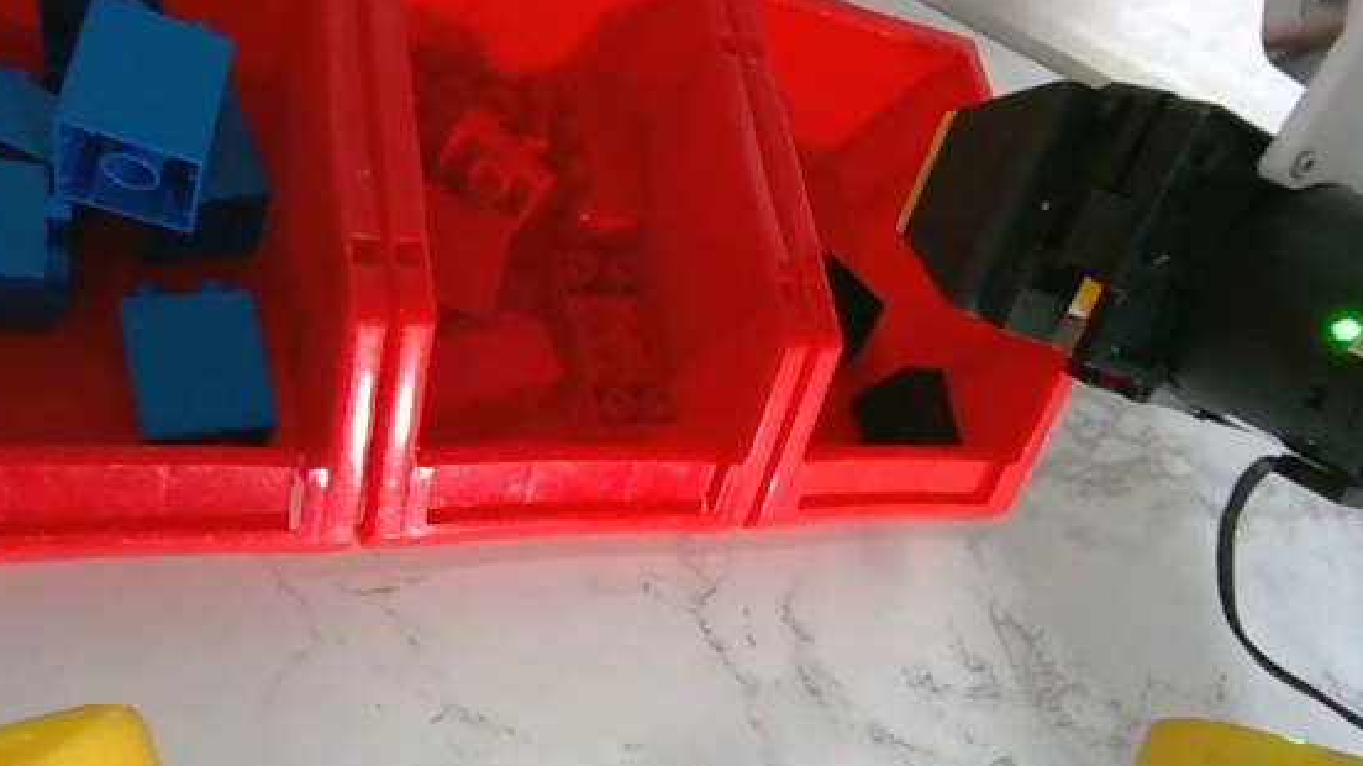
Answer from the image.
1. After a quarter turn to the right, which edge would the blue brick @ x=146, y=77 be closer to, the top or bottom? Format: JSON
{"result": "top"}
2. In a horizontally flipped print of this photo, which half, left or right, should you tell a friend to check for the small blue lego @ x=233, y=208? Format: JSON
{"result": "right"}
